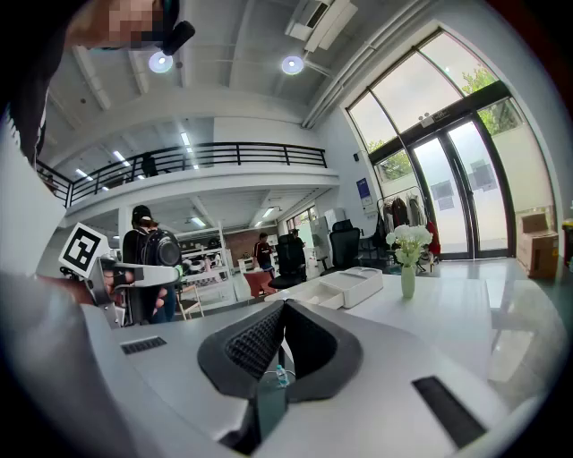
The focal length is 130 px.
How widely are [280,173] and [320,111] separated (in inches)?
104.86

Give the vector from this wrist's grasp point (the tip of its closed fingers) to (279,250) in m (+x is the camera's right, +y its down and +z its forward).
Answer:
(-0.124, 0.278, 2.329)

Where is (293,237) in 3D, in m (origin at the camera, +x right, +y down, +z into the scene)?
(0.109, 0.099, 2.351)

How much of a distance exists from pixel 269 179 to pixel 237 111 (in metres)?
2.564

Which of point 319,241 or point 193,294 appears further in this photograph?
point 319,241

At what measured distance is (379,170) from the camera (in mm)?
2824

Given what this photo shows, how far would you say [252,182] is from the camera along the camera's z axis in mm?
2763

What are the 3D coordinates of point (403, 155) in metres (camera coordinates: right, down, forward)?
(2.549, -1.685, 2.172)

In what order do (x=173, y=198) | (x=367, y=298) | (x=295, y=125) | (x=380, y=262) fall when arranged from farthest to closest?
(x=295, y=125) > (x=380, y=262) > (x=173, y=198) > (x=367, y=298)

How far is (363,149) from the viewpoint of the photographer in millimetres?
2900

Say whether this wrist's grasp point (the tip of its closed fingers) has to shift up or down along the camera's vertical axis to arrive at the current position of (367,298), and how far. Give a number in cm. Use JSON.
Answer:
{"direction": "down", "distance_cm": 24.2}

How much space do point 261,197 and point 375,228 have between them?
336.5cm

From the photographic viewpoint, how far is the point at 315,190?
4701 millimetres

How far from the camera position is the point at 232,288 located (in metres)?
2.696

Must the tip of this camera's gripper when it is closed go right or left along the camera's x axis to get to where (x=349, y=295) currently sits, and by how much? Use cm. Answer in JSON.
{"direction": "right", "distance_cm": 25.4}

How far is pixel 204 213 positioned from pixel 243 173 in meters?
2.078

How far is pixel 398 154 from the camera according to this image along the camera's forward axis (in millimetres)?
2257

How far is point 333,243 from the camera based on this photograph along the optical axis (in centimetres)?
216.6

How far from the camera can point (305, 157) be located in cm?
369.9

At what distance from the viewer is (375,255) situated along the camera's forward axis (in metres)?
2.925

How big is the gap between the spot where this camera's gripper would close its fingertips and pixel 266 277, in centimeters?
272.7

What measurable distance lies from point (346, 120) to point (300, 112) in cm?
178.6

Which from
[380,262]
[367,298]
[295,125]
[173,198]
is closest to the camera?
[367,298]

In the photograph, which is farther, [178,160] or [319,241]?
[319,241]

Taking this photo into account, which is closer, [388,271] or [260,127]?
[388,271]

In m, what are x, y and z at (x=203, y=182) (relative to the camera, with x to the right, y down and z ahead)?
(-1.671, -1.003, 2.369)

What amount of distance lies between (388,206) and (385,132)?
6.064 feet
